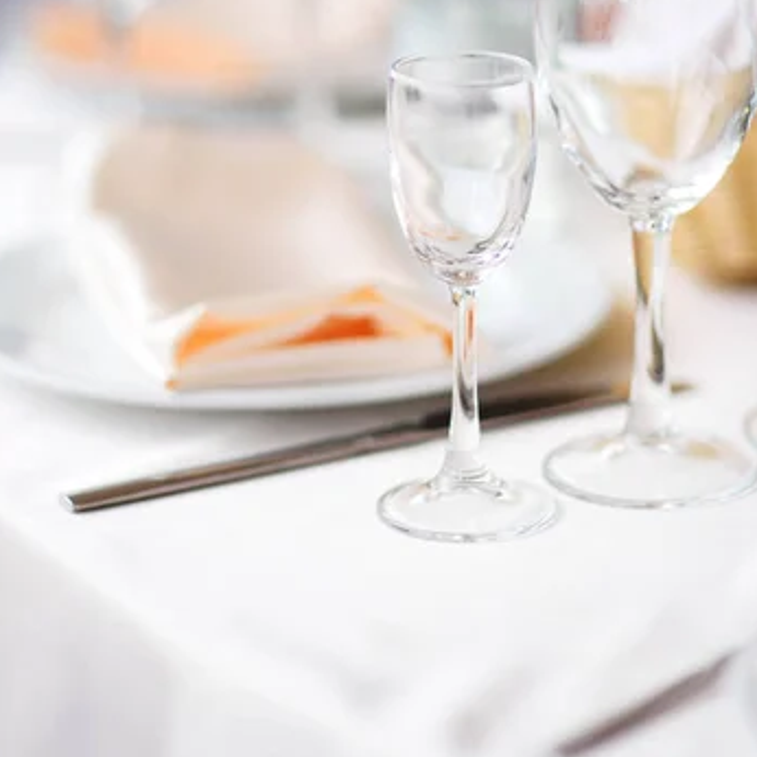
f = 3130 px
Q1. The small liqueur glass at (462,246): how long (inches)?
A1. 5.6 inches

Q2. Judging by the image, how wide do you think the folded white napkin at (246,261) is (inches)?
A2. 3.6 inches

Q3. How long would a straight line from the small liqueur glass at (462,246) to the folded white napkin at (246,261) be (inches)?
A3. 7.2 inches

Q4. Please determine how far apart the wine glass at (650,145) and the cutlery on table at (344,445) are. In inches, please.
A4. 5.5 inches

